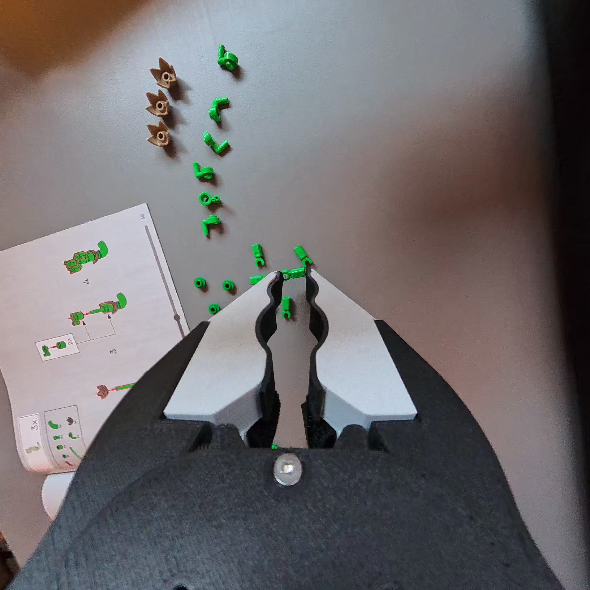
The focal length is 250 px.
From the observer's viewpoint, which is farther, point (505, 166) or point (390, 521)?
point (505, 166)

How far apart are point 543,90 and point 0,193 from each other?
0.355 meters

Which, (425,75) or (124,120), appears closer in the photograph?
(425,75)

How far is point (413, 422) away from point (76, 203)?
239 mm

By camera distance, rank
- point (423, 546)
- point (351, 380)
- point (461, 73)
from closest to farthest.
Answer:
point (423, 546), point (351, 380), point (461, 73)

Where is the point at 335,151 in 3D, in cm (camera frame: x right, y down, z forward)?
(2.5, -8.8, 15.3)

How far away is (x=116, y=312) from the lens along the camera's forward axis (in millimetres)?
189

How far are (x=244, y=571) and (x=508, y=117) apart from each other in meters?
0.215

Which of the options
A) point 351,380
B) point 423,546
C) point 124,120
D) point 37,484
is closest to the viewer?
point 423,546

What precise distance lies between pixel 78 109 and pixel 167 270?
0.119 meters

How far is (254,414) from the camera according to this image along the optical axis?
0.237 ft

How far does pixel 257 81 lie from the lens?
151 millimetres

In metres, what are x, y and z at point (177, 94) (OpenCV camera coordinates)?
(-0.074, -0.126, 0.158)

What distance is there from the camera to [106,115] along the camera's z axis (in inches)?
6.50

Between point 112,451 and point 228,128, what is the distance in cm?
17.3

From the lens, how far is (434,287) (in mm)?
159

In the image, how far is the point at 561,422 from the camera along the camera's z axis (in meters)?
0.163

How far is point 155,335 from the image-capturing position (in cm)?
18.8

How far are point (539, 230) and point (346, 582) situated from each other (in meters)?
0.192

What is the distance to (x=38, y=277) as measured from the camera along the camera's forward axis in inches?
7.53

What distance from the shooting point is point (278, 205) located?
16.2cm

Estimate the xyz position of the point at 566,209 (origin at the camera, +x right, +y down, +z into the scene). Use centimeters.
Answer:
(14.8, -4.6, 13.5)

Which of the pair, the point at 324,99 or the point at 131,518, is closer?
the point at 131,518
